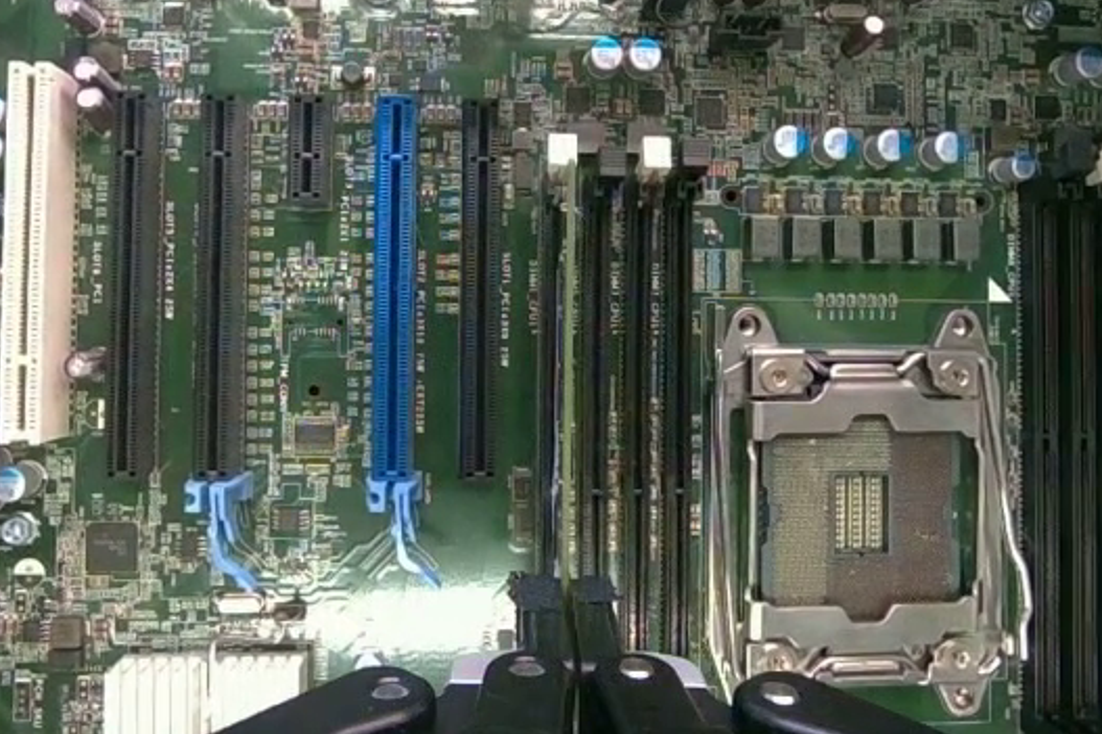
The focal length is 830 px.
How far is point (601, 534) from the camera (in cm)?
20.1
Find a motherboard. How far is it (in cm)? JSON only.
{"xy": [387, 281], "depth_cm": 19.6}
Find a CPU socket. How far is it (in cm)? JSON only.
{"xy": [862, 528], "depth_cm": 20.5}
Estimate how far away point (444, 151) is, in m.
0.20
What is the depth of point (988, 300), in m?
0.21
